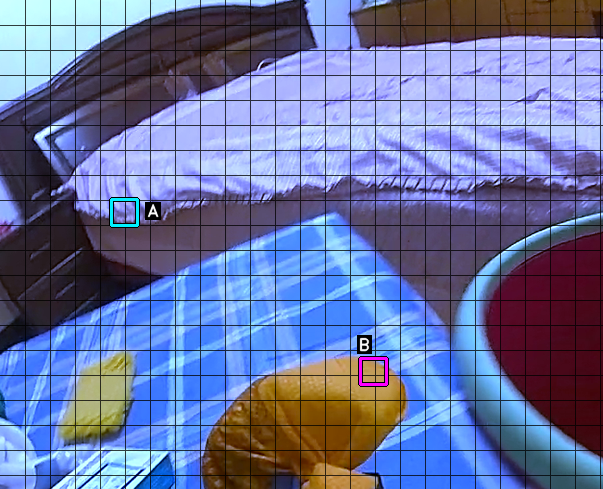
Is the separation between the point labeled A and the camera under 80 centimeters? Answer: No
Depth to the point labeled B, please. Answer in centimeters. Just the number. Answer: 13
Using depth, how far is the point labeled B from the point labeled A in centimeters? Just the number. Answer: 152
